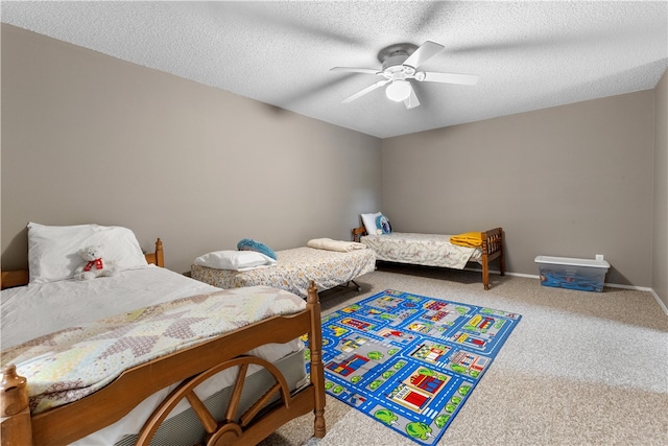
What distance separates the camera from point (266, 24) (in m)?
2.06

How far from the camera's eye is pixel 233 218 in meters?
3.38

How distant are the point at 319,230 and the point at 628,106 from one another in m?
4.04

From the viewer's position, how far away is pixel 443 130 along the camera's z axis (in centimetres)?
487

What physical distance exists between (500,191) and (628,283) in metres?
1.80

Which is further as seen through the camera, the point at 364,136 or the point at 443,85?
the point at 364,136

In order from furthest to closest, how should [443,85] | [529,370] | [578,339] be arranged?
1. [443,85]
2. [578,339]
3. [529,370]

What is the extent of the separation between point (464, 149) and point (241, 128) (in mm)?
3343

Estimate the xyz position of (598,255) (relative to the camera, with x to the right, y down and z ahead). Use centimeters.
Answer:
(329, 40, 372)

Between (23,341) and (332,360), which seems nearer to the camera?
(23,341)

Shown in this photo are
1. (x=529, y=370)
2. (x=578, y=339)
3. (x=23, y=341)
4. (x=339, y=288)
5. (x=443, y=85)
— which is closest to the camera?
(x=23, y=341)

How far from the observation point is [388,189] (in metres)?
5.59

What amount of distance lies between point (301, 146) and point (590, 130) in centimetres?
366

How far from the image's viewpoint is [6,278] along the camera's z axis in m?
2.02

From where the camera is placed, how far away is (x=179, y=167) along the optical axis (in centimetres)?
291

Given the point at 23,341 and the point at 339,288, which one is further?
the point at 339,288

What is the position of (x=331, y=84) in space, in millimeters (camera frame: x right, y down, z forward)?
(-27, -1427, 3078)

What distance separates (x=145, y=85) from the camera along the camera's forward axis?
8.79 feet

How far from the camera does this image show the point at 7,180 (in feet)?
6.69

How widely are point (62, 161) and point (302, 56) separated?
2024mm

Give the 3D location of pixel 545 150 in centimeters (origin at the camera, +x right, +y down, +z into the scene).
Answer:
(284, -97, 402)

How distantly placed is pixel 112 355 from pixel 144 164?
2331 millimetres

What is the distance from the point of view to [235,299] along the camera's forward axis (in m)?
1.31
